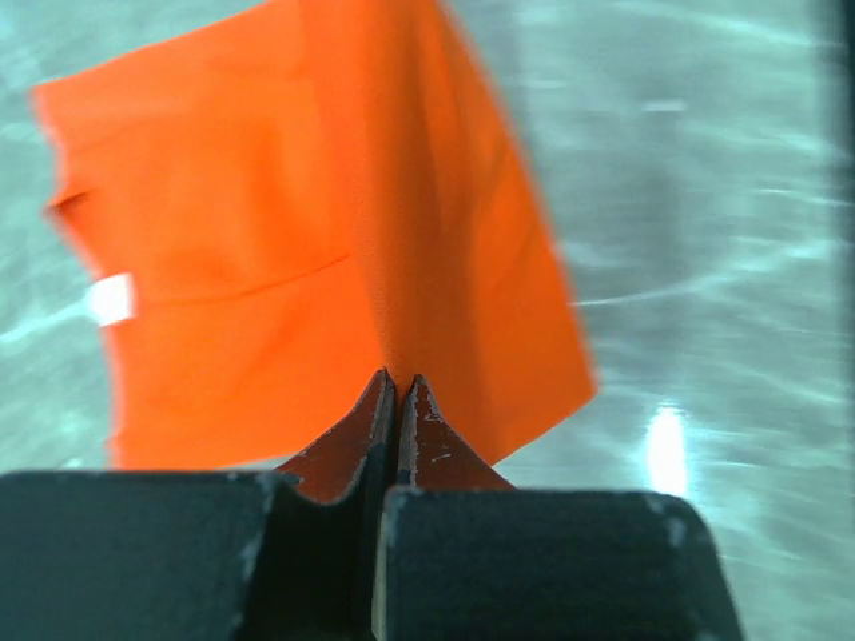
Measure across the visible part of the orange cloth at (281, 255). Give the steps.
Real size ≈ 22.3 cm
Endpoints: (135, 292), (533, 194)
Size in the image = sqrt((533 - 135)^2 + (292 - 194)^2) = 410 px
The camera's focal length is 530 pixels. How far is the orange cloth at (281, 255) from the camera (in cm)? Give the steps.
Depth = focal length * real size / size in the image = 530 * 22.3 / 410 = 28.8 cm
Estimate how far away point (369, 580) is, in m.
0.064
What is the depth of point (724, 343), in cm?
24.1
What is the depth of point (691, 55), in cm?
25.0
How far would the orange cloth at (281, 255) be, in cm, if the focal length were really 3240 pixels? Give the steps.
Depth = focal length * real size / size in the image = 3240 * 22.3 / 410 = 176.2 cm
